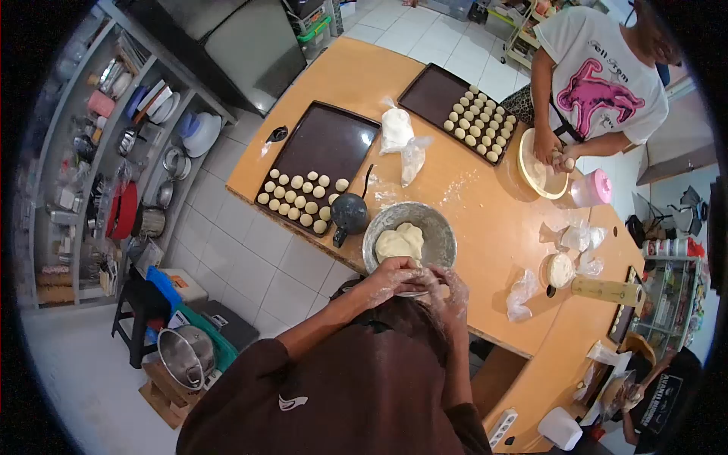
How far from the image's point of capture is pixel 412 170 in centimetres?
58.2

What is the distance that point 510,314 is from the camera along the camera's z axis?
58.6 cm

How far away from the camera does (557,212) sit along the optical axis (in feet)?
2.001

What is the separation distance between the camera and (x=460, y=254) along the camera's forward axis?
24.49 inches

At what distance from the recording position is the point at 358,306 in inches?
15.80

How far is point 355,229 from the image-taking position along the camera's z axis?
2.026ft

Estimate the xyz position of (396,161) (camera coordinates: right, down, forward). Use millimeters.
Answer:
(77, -212, 641)

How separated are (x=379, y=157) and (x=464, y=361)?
0.555m

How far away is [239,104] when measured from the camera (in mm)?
1239

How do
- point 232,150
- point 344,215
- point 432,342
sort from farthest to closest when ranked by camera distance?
point 232,150 > point 344,215 > point 432,342

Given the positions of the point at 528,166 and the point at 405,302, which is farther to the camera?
the point at 528,166

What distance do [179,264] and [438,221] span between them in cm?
188.3

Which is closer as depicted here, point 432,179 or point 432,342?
point 432,342

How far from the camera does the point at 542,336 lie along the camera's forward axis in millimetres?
581

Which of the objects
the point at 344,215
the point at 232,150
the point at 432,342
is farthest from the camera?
the point at 232,150

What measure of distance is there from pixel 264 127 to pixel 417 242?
23.80 inches

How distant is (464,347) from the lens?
0.381m

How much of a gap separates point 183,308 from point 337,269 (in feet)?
3.238

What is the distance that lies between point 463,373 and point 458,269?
313 millimetres

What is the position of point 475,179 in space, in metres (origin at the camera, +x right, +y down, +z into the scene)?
(0.313, -0.167, 0.626)

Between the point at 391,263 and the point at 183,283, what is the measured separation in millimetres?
1520

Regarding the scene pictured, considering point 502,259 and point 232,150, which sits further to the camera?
point 232,150

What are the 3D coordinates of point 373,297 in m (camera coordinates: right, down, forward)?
(0.007, 0.110, 0.409)
